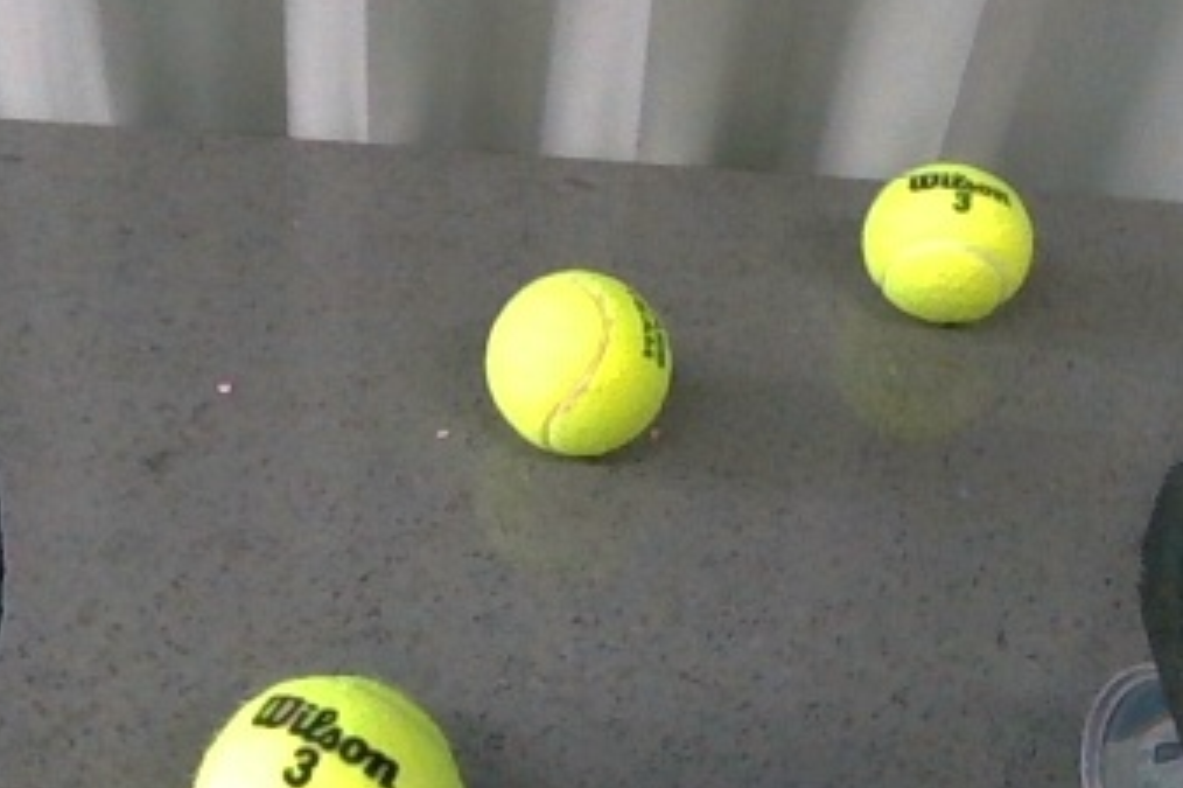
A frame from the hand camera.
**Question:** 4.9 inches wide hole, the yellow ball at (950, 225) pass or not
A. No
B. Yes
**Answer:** B. Yes

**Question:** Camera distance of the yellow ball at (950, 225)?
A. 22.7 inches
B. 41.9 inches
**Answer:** A. 22.7 inches

